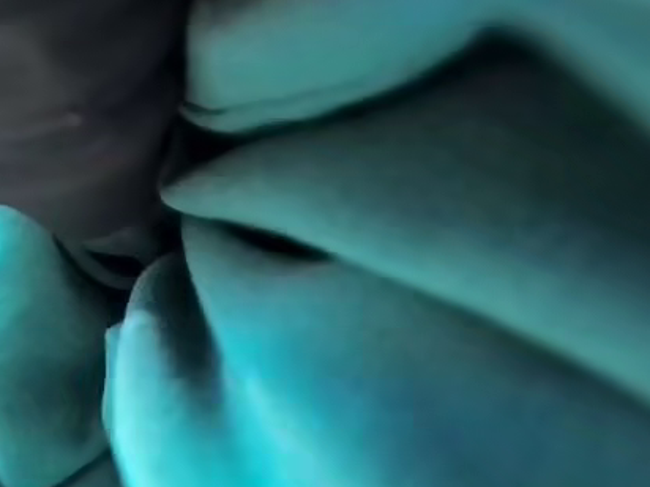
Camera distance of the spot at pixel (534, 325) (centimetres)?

roughly 7.8 cm

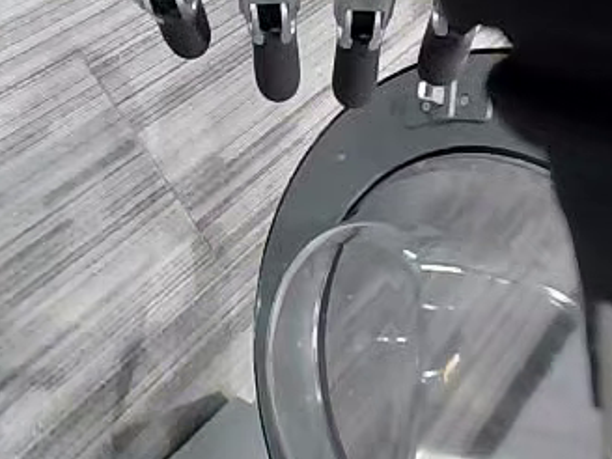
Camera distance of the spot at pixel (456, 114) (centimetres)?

roughly 38.2 cm

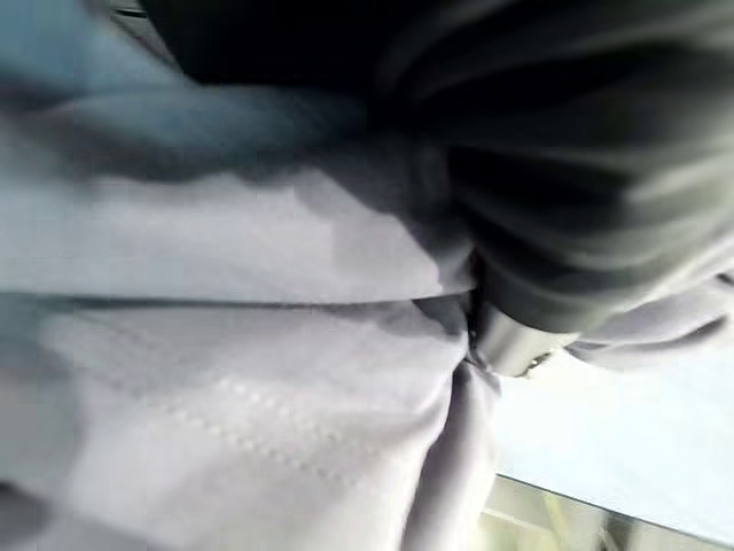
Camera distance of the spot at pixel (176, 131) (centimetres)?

roughly 6.4 cm

